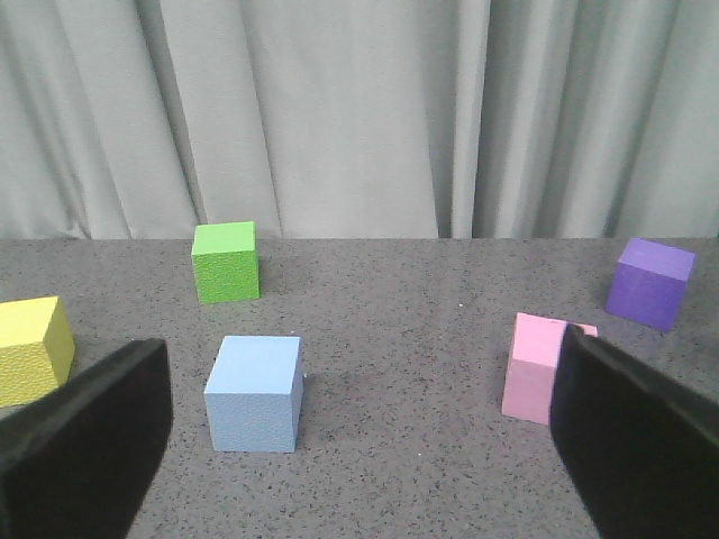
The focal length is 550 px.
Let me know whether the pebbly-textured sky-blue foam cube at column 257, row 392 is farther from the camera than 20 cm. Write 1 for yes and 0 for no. 1
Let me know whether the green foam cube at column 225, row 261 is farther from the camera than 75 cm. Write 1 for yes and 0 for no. 0
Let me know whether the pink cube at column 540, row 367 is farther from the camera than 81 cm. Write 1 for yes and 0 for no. 0
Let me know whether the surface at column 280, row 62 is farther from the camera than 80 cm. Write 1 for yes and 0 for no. 0
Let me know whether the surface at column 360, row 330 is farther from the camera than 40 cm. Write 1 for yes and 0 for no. 1
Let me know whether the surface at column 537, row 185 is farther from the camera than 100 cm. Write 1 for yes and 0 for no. 0
